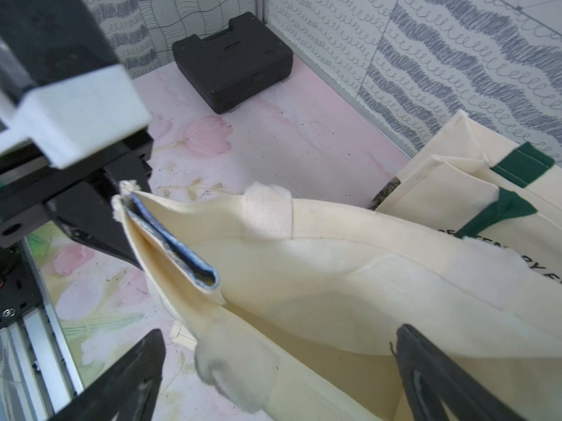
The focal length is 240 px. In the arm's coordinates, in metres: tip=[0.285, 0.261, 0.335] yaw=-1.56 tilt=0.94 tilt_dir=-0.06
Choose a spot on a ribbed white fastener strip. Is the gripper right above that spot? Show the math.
Ribbed white fastener strip: at (269, 215)
Going straight down, the gripper lands at: (259, 336)
Offset right in the image: about -0.002 m
Offset up in the image: about 0.076 m
Image right, in the arm's axes = (cos(yaw), sin(yaw)) = (cos(-1.56), sin(-1.56)) = (0.011, -1.000)
Image up, in the arm's axes = (-sin(yaw), cos(yaw)) = (1.000, 0.011)
Move = offset right * image right + offset up * image up = -0.002 * (0.011, -1.000) + 0.076 * (1.000, 0.011) = (0.076, 0.003) m
New position = tip + move = (0.285, 0.261) + (0.076, 0.003) = (0.361, 0.264) m
Distance to move = sqrt(0.076^2 + 0.003^2) = 0.076 m
Lined up (within 0.02 m)? 0.076 >= 0.02, so no
